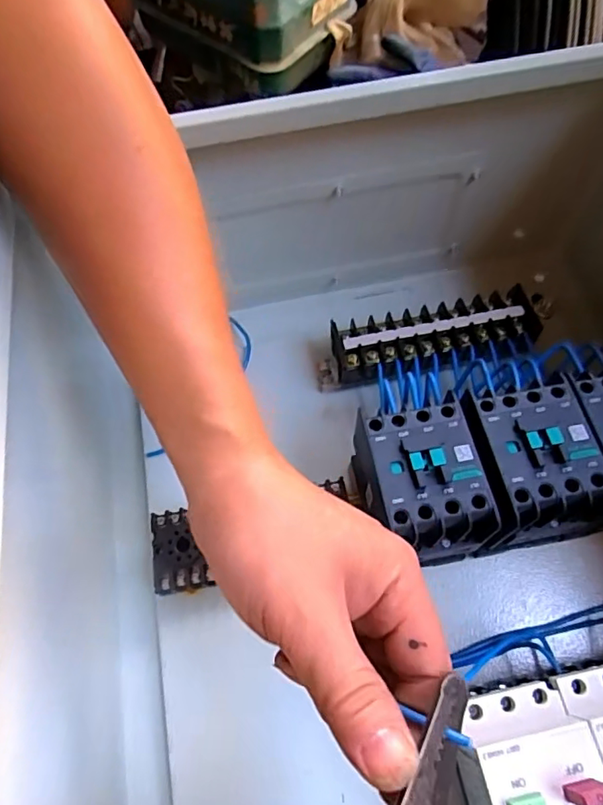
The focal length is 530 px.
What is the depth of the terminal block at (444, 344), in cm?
39.6
